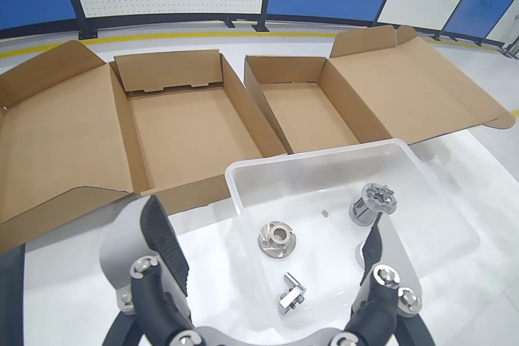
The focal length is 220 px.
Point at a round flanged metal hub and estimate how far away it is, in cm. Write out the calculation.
Pixel: (279, 239)
Opposite edges: (276, 221), (276, 258)
Size in pixels = 258 - 221 = 37 px
Physical size: about 5.4 cm
Distance from the camera = focal length * physical size / size in pixels = 220 * 5.4 / 37 = 32.1 cm
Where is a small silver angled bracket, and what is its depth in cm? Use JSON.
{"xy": [291, 294], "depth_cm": 28.0}
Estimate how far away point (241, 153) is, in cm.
40.7
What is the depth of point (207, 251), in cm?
31.3
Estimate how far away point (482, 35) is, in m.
2.947
